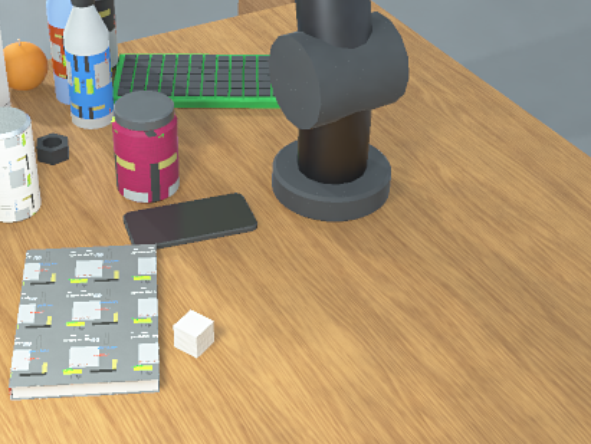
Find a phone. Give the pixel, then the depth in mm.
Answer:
(190, 222), 1233 mm

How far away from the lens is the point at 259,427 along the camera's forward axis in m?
1.003

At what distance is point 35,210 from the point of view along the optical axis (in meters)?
1.239

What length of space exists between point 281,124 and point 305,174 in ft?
0.575

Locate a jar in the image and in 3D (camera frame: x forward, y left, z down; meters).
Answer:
(145,147), at (1.217, 0.169, -0.085)

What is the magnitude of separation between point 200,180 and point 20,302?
30.2 centimetres

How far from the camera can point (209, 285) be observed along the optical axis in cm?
115.9

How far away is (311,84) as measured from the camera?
115.2cm

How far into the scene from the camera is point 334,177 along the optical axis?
4.097ft

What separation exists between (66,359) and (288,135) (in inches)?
19.12

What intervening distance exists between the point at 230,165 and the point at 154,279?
0.251m

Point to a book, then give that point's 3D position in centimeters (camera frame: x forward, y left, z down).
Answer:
(86, 324), at (107.8, 20.9, 10.2)

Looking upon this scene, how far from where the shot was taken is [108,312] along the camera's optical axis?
1.093 metres

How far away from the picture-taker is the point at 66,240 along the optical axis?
121.1 cm

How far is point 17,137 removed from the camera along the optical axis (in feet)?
3.832

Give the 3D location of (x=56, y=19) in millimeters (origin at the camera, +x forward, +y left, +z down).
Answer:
(1368, 307, -261)

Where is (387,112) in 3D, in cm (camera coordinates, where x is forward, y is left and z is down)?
(145.2, -12.3, -14.6)
